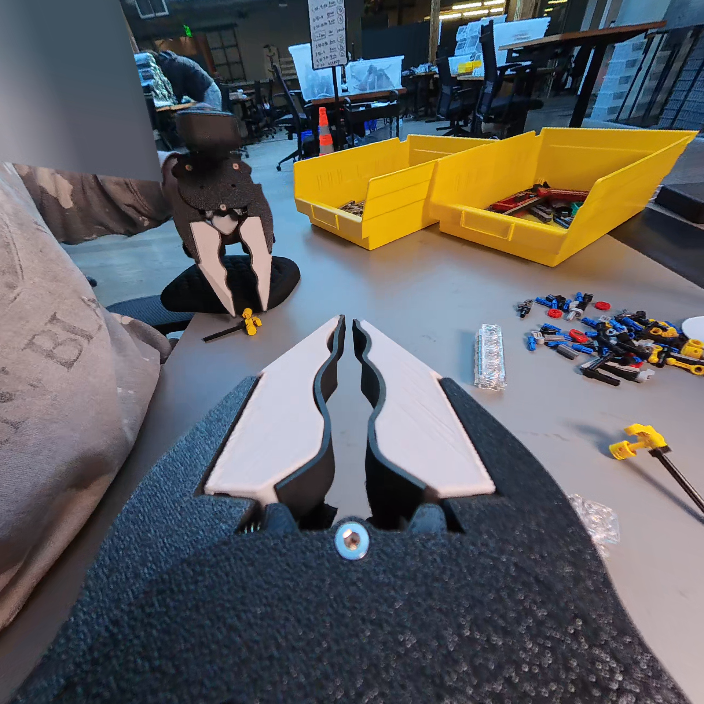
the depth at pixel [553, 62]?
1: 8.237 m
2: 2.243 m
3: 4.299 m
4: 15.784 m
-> 3
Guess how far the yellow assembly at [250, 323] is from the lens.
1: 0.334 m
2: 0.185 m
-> 1
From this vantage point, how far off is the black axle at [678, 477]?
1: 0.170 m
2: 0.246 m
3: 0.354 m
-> 1
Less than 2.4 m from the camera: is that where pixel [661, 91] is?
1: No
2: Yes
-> 1
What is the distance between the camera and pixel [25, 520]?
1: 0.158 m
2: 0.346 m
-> 1
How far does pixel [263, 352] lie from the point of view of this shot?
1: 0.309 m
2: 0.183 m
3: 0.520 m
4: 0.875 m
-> 1
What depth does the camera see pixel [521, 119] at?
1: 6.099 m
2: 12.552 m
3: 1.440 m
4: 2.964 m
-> 4
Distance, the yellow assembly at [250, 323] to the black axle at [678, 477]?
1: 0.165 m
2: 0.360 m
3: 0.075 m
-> 2
